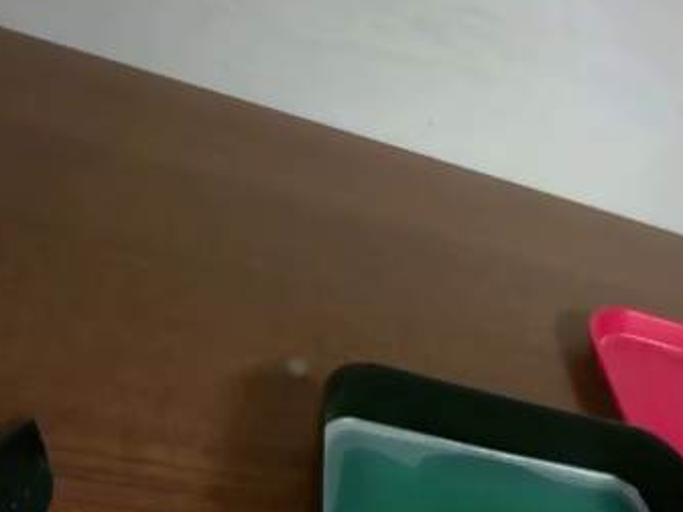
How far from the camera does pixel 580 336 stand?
0.468 meters

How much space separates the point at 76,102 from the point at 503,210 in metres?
0.369

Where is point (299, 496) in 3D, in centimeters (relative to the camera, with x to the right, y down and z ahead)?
(-1.7, 10.3, 29.2)

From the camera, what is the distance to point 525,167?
2.129ft

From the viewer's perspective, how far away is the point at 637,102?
23.95 inches

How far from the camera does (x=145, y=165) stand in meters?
0.467

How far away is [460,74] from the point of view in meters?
0.595

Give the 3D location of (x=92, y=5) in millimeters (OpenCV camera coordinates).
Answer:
(-212, -215, 562)

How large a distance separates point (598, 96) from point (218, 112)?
13.89 inches

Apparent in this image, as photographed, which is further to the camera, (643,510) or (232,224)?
(232,224)

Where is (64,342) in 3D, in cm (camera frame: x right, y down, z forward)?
(-13.0, 4.0, 32.1)

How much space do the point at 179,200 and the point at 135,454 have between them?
0.205 metres

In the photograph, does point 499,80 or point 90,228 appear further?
point 499,80

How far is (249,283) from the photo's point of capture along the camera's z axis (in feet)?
1.309

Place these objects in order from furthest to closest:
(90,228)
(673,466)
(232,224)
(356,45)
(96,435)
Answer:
(356,45), (232,224), (90,228), (673,466), (96,435)

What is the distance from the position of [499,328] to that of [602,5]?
319mm

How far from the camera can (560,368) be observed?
0.428m

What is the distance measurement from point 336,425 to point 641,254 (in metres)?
0.421

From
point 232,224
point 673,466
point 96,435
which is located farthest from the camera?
point 232,224

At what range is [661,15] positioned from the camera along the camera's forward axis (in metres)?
0.561

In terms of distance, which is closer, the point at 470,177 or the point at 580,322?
the point at 580,322

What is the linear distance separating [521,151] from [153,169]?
356 mm

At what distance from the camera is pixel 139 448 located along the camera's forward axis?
11.33 inches
